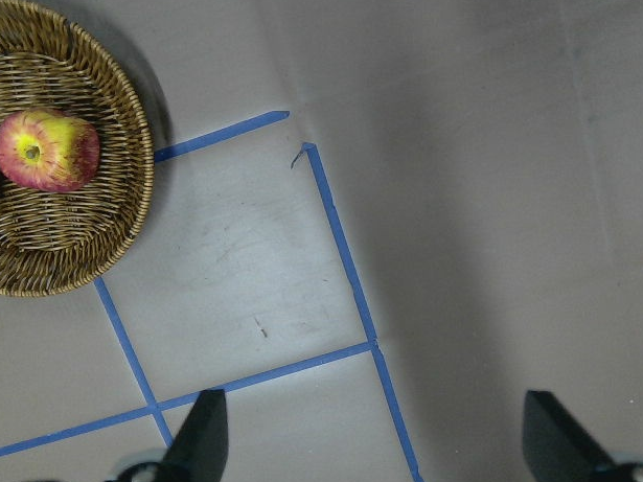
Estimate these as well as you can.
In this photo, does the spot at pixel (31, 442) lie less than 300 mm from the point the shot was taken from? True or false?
False.
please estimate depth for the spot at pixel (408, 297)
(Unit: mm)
465
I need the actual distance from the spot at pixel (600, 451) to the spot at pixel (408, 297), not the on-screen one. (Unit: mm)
364
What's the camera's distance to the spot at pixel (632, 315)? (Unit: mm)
461
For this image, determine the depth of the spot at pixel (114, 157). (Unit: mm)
443
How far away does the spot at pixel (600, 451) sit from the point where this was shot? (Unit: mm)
103
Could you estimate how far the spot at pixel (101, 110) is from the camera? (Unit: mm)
433
